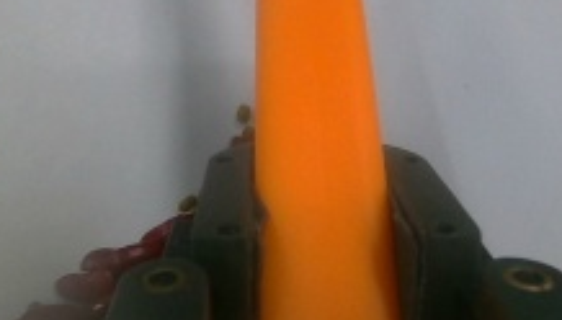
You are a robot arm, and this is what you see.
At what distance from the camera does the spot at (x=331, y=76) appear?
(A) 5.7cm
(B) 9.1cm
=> B
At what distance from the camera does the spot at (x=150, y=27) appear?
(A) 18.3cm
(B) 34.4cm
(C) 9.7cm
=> A
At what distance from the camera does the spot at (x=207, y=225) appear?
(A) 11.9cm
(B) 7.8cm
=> B
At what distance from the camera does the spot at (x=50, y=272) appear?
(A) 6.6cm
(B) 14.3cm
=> B
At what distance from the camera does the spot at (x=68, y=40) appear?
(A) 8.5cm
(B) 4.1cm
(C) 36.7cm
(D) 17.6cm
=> D
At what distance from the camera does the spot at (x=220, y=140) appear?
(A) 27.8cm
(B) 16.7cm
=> B
